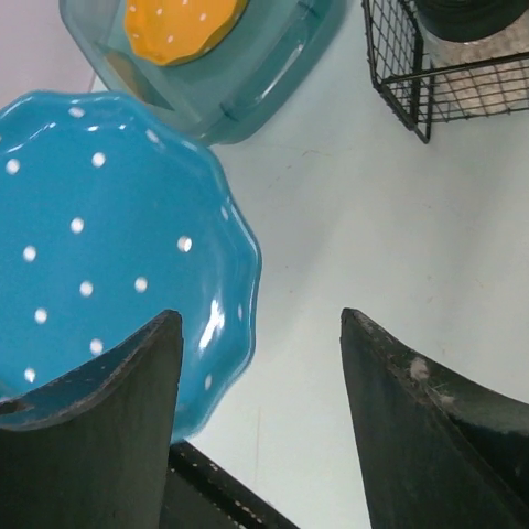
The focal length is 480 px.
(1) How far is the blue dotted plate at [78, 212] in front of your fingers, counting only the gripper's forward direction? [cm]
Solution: Roughly 10.1 centimetres
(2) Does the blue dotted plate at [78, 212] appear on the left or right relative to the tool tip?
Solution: Left
